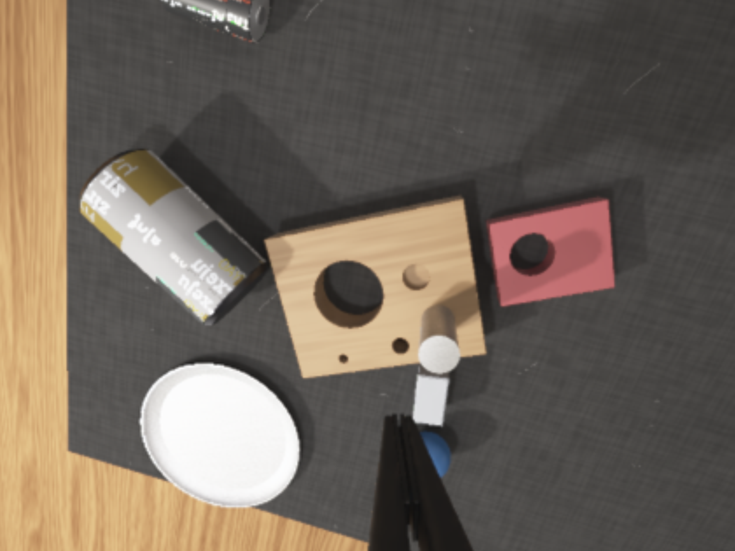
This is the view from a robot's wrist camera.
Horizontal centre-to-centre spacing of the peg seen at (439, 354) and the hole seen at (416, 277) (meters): 0.036 meters
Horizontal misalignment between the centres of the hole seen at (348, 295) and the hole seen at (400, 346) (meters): 0.054 meters
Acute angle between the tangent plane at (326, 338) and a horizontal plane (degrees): 0 deg
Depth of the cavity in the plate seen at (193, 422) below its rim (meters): 0.008 meters
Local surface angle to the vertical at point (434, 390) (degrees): 90 deg
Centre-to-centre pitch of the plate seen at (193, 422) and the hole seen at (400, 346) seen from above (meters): 0.199 meters
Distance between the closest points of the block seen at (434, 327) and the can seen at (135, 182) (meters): 0.005 meters
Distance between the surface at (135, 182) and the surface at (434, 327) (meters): 0.217 meters
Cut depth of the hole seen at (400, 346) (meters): 0.024 meters
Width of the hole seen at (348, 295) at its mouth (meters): 0.052 meters
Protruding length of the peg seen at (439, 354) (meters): 0.059 meters
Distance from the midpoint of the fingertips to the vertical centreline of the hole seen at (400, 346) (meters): 0.048 meters
